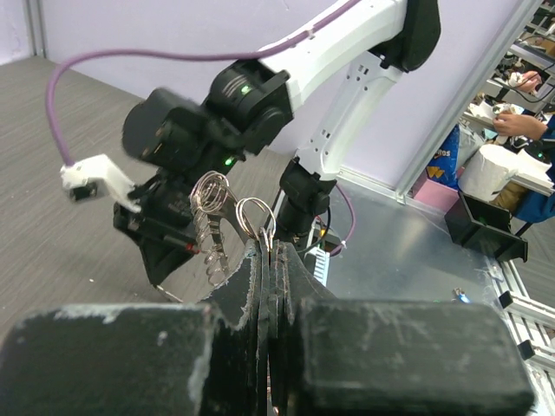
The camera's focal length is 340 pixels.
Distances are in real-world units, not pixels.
How far is the spot at pixel <158, 15> from the spot at pixel <383, 128>?
57.7 centimeters
what depth is the spot at pixel <412, 240> at
76.2 centimeters
Tell me how far into the scene the spot at pixel <383, 128> sits, measured from the camera.
80.8 centimeters
Distance from camera to the spot at pixel <158, 15>: does it exceed 99 centimeters? Return a boolean.
false
Which of these two is further from the camera: the spot at pixel <283, 50>, the spot at pixel <296, 256>?
the spot at pixel <283, 50>
How far does the camera sit from the spot at pixel <319, 262>?
62.2 centimeters
If you stretched a string from the spot at pixel <412, 240> straight to the spot at pixel <319, 262>, how long would it be?
26.7 centimeters
